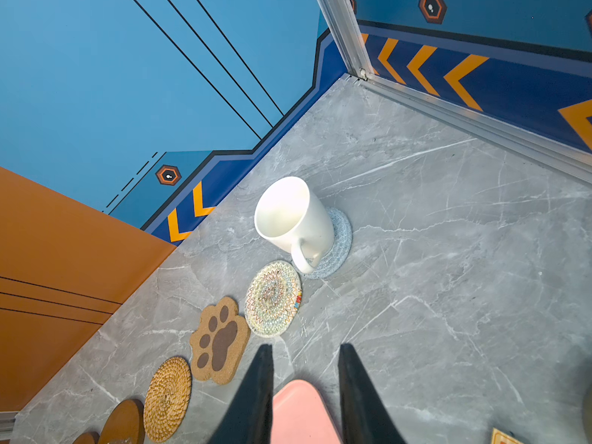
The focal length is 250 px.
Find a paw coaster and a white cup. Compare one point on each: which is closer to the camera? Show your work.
Paw coaster: at (219, 340), depth ≈ 39.9 cm
White cup: at (282, 201), depth ≈ 34.8 cm
Depths: 34.8 < 39.9
Answer: white cup
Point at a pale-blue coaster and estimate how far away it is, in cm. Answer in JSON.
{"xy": [334, 259], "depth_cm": 35.9}
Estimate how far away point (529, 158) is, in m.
0.302
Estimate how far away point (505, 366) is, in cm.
22.8
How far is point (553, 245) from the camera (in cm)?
24.8
